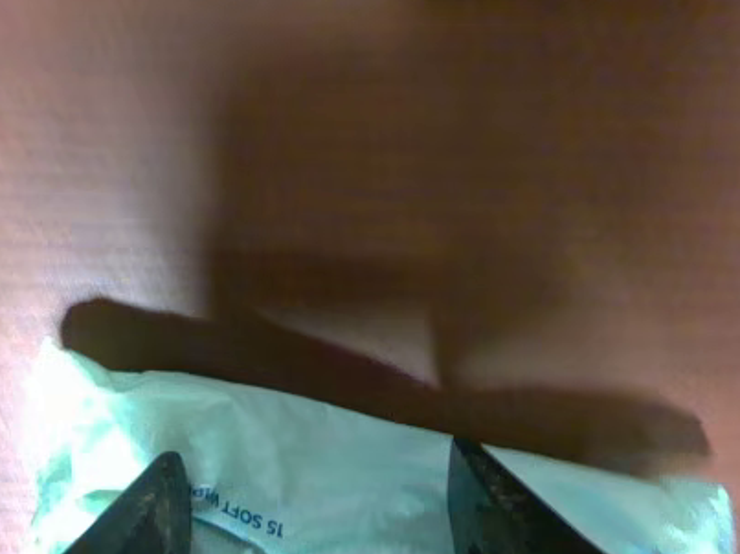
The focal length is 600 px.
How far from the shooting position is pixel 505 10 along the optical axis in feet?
0.323

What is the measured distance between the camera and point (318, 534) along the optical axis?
0.328 feet

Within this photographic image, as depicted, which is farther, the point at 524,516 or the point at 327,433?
the point at 327,433

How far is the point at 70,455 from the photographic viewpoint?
0.097m

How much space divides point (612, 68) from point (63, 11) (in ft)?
0.293

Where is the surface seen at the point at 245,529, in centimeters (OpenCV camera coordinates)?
(-2.1, 4.2, 9.8)

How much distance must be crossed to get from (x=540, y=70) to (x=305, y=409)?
0.227 feet

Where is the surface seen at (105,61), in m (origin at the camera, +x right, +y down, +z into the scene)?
(-0.042, -0.035, 0.091)

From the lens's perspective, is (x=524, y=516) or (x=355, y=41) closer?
(x=524, y=516)

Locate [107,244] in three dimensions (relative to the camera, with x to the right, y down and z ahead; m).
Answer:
(-0.045, -0.006, 0.098)

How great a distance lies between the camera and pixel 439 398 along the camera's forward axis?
11.4cm

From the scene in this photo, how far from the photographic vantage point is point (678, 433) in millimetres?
122

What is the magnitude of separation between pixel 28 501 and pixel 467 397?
87 millimetres

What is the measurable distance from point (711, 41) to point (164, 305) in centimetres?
10.2

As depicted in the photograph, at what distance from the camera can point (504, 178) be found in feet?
0.345

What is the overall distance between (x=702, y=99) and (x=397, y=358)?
2.66 inches

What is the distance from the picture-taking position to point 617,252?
0.111m

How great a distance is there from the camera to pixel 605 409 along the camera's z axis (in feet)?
0.389

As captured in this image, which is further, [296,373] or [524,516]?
[296,373]

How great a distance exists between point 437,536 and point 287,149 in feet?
0.233

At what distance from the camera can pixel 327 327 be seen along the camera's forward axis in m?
0.107
